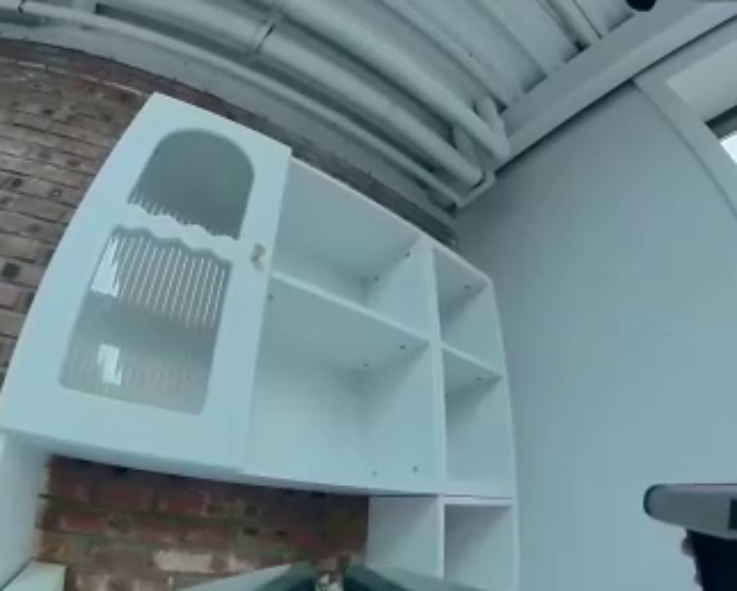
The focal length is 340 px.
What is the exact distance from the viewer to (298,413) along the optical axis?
2.455 ft

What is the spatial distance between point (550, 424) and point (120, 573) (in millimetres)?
1291

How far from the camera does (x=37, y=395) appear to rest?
273mm

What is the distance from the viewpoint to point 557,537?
859mm

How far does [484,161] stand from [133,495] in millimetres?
1758

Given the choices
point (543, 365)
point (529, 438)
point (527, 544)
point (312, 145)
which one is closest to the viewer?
point (527, 544)

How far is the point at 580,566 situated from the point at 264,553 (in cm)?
93.8

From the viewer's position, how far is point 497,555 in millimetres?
674

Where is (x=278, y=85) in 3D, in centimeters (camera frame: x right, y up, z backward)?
(-31.0, 79.4, -123.0)

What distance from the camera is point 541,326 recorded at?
126.8cm

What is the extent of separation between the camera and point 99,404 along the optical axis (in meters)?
0.313

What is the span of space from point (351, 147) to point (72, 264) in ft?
4.449

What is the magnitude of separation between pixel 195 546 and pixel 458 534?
0.683 meters

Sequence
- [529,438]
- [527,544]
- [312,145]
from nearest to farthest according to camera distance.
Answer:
[527,544]
[529,438]
[312,145]

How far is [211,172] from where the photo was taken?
23.36 inches

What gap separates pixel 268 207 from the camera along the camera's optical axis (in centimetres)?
62.5

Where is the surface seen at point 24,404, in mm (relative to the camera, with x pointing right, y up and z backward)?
(-378, -96, -258)

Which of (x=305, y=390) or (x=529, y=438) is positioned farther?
(x=529, y=438)

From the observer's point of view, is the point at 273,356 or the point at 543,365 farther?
the point at 543,365

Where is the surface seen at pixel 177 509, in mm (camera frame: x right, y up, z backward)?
(-387, -420, -539)

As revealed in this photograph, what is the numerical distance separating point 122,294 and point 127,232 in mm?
103

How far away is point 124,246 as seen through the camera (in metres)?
0.431

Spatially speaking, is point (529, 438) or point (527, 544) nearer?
point (527, 544)
